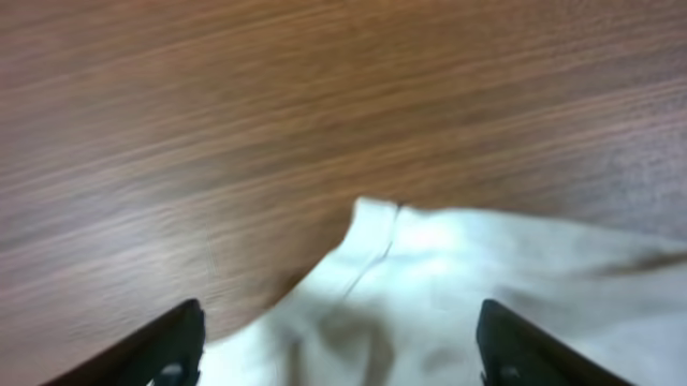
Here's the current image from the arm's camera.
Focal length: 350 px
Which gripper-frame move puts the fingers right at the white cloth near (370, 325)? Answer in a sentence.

11 millimeters to the right, 28 millimeters down and 23 millimeters forward to get there.

